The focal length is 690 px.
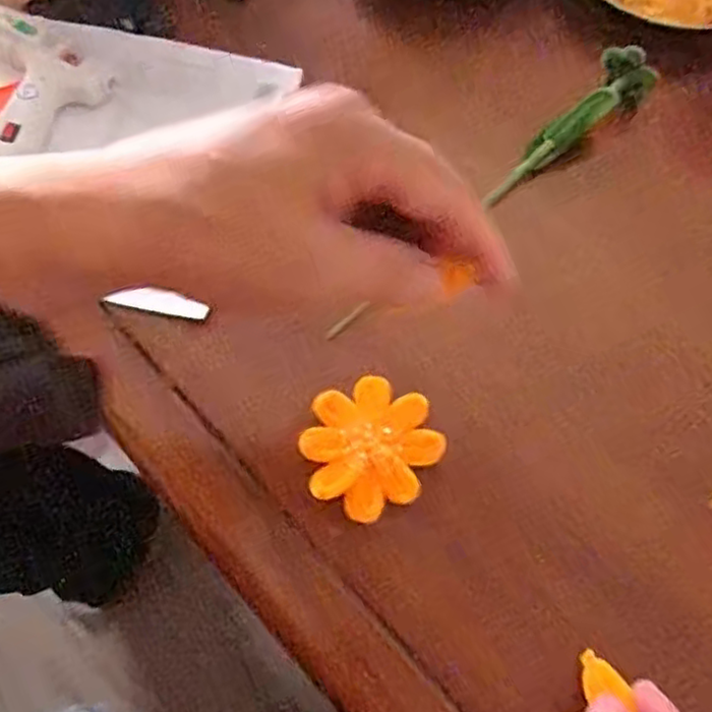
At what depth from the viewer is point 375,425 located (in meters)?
0.392

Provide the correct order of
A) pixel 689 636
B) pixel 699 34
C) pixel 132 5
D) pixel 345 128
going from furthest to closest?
pixel 132 5 → pixel 699 34 → pixel 689 636 → pixel 345 128

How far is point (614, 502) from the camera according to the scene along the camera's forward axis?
0.396 m

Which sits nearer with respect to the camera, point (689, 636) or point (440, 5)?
point (689, 636)

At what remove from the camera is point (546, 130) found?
1.554ft

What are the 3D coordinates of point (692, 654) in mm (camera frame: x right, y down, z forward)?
(176, 156, 360)

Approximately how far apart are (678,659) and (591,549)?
6.7 cm

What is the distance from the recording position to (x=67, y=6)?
555 millimetres

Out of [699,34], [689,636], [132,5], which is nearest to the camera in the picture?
[689,636]

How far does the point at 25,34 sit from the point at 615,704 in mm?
564

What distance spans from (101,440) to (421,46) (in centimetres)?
53.8

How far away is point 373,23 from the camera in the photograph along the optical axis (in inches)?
22.77

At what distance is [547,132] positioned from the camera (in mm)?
473

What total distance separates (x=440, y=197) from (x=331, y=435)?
0.189 metres

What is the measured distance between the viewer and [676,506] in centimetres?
39.0

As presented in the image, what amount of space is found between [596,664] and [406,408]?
0.164 meters

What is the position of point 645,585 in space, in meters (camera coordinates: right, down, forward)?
(0.158, 0.125, 0.376)

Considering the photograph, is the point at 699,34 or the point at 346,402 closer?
the point at 346,402

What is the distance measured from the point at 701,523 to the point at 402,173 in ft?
0.921

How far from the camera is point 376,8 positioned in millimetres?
572

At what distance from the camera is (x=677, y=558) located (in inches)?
14.93

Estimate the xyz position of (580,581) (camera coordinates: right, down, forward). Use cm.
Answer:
(12.4, 12.4, 38.0)

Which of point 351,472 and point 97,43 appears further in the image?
point 97,43
